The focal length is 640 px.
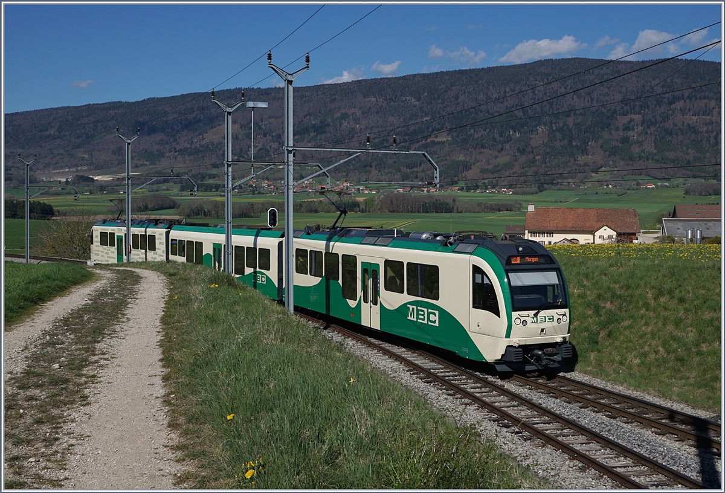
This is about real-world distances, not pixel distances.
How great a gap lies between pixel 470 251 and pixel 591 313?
710 cm

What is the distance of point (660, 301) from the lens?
18.5 m

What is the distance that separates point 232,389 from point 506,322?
6.41m

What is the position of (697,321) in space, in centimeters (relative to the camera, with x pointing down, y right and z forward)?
(200, 897, 1723)

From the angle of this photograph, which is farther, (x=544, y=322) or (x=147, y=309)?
(x=147, y=309)

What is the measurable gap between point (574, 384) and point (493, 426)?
151 inches

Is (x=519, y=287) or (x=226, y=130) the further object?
(x=226, y=130)

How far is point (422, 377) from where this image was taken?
1445cm

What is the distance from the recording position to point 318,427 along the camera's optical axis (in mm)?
7746

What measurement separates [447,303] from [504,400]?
9.60 feet

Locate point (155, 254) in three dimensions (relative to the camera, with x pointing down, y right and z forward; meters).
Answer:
(0.44, -12.16, 37.81)

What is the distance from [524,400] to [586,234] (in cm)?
6931

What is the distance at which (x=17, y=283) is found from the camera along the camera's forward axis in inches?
806

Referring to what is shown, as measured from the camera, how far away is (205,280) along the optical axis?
21.6 metres

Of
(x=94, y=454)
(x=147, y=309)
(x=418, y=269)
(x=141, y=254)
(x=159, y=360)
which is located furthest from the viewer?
(x=141, y=254)

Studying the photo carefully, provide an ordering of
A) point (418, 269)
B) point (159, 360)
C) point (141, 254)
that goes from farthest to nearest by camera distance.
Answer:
1. point (141, 254)
2. point (418, 269)
3. point (159, 360)

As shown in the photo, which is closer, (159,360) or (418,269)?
(159,360)

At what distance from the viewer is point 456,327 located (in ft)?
48.2

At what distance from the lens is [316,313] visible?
2381cm

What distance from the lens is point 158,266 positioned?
1310 inches

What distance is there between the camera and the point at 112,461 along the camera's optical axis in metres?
7.75

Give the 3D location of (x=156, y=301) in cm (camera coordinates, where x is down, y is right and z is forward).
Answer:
(181, -674, 2102)

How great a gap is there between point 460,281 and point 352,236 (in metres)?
5.78
